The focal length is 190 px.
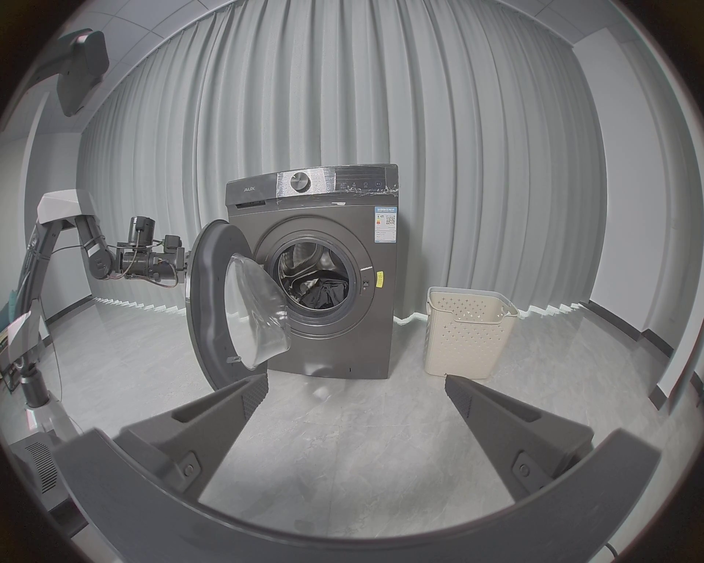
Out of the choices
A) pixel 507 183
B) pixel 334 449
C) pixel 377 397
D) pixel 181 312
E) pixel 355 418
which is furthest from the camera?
pixel 181 312

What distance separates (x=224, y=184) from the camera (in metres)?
1.014

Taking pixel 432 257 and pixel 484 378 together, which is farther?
pixel 432 257

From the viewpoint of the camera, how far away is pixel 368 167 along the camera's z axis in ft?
1.670

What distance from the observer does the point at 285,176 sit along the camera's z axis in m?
0.533

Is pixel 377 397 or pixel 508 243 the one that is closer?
pixel 377 397

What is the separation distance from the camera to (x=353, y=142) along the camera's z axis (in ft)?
3.070

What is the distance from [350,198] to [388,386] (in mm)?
751

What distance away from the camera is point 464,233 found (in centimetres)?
105.3

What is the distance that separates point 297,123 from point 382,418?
4.909 ft

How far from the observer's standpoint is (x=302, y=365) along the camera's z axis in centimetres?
78.4

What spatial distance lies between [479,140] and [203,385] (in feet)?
6.499

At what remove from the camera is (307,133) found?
35.11 inches

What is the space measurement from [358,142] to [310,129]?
0.285 meters

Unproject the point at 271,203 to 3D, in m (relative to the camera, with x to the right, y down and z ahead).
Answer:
(-0.260, -0.249, 0.560)

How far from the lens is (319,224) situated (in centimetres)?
58.0

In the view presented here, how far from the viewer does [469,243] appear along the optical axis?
1064 mm

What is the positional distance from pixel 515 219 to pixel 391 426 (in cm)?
137.9

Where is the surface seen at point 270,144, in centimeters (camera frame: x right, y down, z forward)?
(-47.4, -79.5, 91.5)

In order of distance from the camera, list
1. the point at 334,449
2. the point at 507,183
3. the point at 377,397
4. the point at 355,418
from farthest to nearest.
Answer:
1. the point at 507,183
2. the point at 377,397
3. the point at 355,418
4. the point at 334,449

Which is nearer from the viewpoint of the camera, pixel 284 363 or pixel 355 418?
pixel 355 418

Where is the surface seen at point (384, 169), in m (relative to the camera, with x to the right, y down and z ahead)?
(0.095, -0.326, 0.506)

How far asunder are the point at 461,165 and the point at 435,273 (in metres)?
0.690
